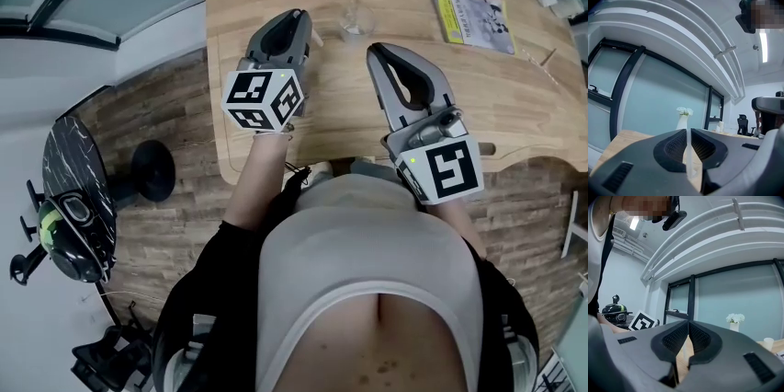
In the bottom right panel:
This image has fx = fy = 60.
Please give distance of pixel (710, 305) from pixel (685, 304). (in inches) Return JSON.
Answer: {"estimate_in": 22}
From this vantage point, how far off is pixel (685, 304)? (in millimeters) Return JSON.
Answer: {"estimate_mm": 1282}
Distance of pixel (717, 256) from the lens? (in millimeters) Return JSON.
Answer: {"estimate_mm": 657}
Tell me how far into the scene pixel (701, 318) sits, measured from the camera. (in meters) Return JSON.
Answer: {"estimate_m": 0.97}
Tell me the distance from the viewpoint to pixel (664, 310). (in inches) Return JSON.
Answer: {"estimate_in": 63}
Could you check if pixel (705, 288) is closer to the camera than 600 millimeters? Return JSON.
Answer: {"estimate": false}
